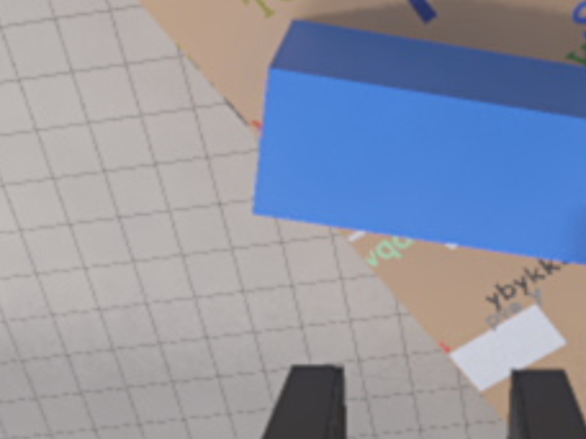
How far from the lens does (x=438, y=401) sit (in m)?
0.265

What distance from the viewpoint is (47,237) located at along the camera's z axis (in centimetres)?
25.3

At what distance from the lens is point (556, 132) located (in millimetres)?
150

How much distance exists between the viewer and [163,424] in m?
0.283

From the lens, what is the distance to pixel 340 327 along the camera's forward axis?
256mm

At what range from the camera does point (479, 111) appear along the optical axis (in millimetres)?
150
